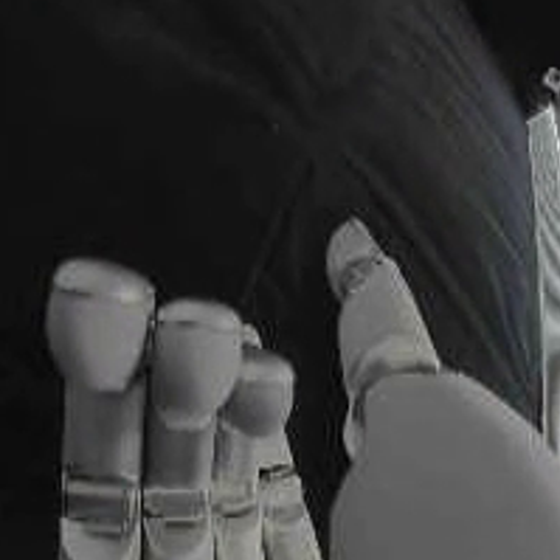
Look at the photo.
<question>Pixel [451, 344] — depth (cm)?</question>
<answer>around 107.6 centimeters</answer>
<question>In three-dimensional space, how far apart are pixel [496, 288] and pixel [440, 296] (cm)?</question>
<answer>around 50.5 centimeters</answer>
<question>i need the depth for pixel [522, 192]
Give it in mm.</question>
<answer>around 2031 millimeters</answer>
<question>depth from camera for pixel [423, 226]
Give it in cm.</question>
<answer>around 114.5 centimeters</answer>
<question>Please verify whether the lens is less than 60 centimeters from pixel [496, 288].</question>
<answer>no</answer>
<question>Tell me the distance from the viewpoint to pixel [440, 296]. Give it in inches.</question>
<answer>around 43.6 inches</answer>
